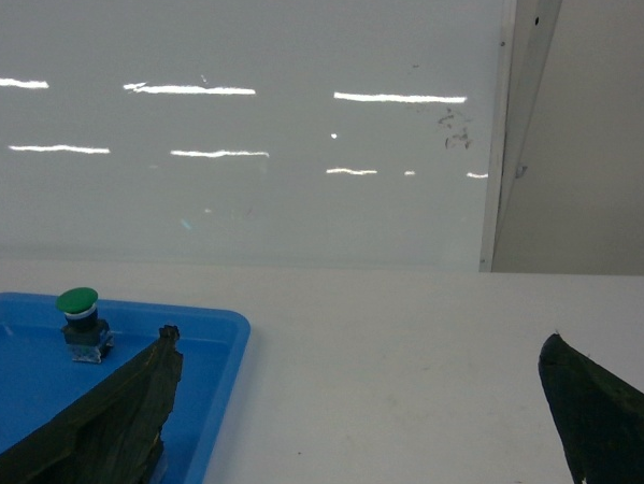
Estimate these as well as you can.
Please tell me the depth of pixel (169, 93) as seen from the camera. Report lengths in mm. Tell me briefly.
Answer: Around 605 mm.
Report the point-to-point distance between pixel (226, 372) and pixel (252, 273). Report lengths in mm. Tell me briefly.
Answer: It's about 230 mm.
How much distance lies between pixel (482, 94) and pixel (117, 457), point to point? Report lengths in mm. Tell me briefly.
Answer: 660 mm
